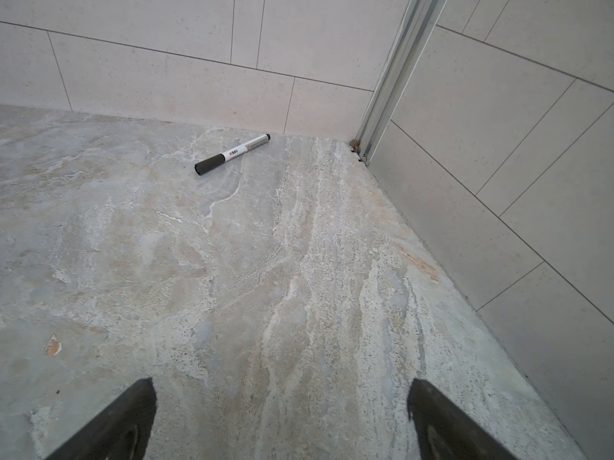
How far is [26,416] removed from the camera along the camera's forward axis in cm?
11.7

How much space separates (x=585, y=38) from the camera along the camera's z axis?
26.0 centimetres

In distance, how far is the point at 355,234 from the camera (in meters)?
0.308

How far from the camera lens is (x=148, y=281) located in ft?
0.623

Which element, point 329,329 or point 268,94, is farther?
point 268,94

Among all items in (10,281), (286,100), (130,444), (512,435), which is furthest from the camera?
(286,100)

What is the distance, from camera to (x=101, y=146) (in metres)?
0.299

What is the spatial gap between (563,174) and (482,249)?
9.7 centimetres

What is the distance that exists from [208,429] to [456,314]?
238 mm

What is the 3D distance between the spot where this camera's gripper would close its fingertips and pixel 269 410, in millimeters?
80

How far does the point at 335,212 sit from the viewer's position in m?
0.328

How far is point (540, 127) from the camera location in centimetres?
28.5

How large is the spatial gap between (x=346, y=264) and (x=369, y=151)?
0.311 meters

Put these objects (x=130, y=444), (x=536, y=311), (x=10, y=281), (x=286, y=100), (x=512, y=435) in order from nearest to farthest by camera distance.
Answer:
(x=130, y=444) < (x=10, y=281) < (x=512, y=435) < (x=536, y=311) < (x=286, y=100)

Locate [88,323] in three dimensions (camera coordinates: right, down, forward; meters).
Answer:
(-0.146, 0.058, 0.157)

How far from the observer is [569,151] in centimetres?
26.5

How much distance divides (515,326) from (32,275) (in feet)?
1.452

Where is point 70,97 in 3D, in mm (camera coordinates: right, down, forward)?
(-336, -177, 342)

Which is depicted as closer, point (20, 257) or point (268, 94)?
point (20, 257)

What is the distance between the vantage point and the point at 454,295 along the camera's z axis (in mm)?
283

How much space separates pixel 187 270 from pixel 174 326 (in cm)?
4.8

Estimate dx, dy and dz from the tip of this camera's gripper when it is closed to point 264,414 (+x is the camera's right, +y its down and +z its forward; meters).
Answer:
(-0.016, 0.051, 0.059)

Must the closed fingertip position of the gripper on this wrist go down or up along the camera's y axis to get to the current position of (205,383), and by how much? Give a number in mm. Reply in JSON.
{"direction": "down", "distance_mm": 35}

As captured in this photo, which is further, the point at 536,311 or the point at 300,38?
the point at 300,38

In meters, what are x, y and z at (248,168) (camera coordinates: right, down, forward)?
(-0.084, -0.080, 0.356)

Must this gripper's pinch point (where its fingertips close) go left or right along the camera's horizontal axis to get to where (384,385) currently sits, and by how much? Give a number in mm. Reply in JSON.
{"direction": "right", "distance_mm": 65}

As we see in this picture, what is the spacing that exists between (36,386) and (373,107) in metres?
0.549
